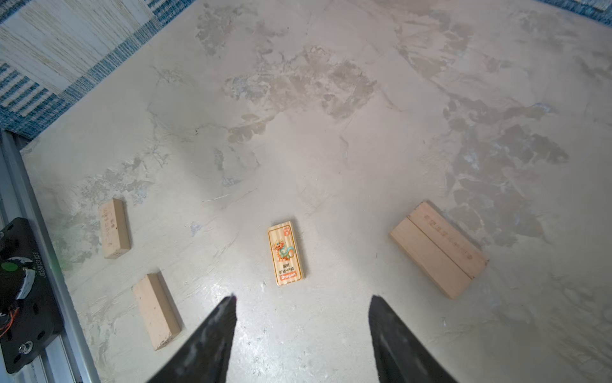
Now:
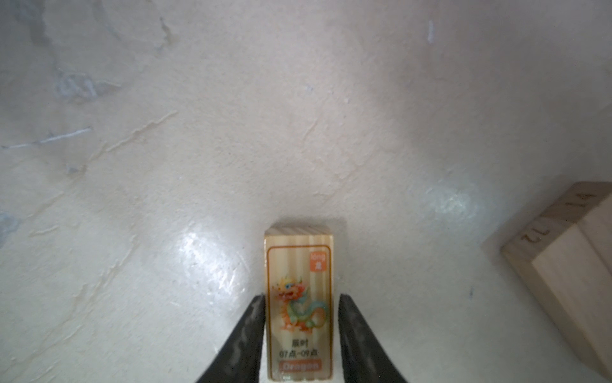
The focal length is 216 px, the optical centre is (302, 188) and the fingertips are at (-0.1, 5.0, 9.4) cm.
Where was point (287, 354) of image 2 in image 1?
[282, 271]
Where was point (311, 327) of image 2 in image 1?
[289, 258]
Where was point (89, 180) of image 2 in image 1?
[226, 210]
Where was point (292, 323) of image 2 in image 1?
[281, 258]
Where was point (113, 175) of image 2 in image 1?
[234, 208]
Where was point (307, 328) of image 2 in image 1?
[287, 258]
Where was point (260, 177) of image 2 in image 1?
[284, 207]
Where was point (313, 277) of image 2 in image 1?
[286, 238]
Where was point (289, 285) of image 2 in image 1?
[278, 243]
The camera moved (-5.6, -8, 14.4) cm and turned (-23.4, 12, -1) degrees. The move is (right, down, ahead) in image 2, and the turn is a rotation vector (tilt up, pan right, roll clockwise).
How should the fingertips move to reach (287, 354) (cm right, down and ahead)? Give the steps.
Same point in image 1: (282, 271)
Lens distortion: small
Corrected for the turn = (282, 271) rotated by (23.4, -12, 1) degrees = (236, 179)
Shift in y = 179 - 354 = -175 px
Pixels from centre = 179 - 188 = -9 px
Depth = (focal length * move down - pixels from centre * move ahead) / shift = (216 * (-8) - (-9) * 14.4) / (-175) = (-1728 - (-129.6)) / (-175) = -1598.4 / (-175) = 9.1 cm
Right of the camera: about -0.6 cm
Down from the camera: about 6.6 cm
From the fingertips = (right, down, depth) - fingertips = (-0.6, 6.6, 9.1) - (-0.1, 5.0, 9.4) = (-0.5, 1.6, -0.3) cm
If I closed now, would that point be between the fingertips? maybe
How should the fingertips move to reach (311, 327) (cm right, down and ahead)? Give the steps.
Same point in image 1: (289, 258)
Lens distortion: small
Corrected for the turn = (289, 258) rotated by (23.4, -12, 1) degrees = (243, 167)
Shift in y = 167 - 327 = -160 px
Pixels from centre = 167 - 188 = -21 px
Depth = (focal length * move down - pixels from centre * move ahead) / shift = (216 * (-8) - (-21) * 14.4) / (-160) = (-1728 - (-302.4)) / (-160) = -1425.6 / (-160) = 8.9 cm
Right of the camera: about 0.4 cm
Down from the camera: about 5.4 cm
From the fingertips = (right, down, depth) - fingertips = (0.4, 5.4, 8.9) - (-0.1, 5.0, 9.4) = (0.5, 0.4, -0.5) cm
If I closed now, would that point be between the fingertips? yes
